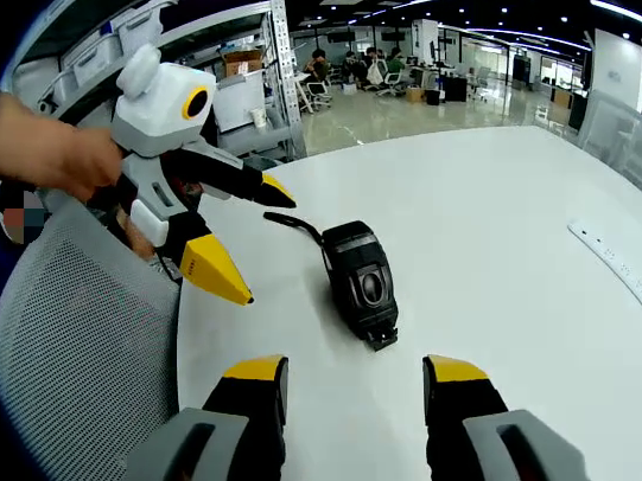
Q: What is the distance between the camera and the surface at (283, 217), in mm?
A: Maybe 383 mm.
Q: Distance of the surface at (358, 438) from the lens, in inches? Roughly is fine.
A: The depth is 6 in.
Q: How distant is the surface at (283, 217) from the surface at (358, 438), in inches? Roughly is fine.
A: Approximately 12 in.
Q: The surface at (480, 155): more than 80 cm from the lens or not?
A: no
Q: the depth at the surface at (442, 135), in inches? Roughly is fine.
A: It's about 22 in away.
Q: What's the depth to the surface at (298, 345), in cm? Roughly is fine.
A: Looks like 22 cm.
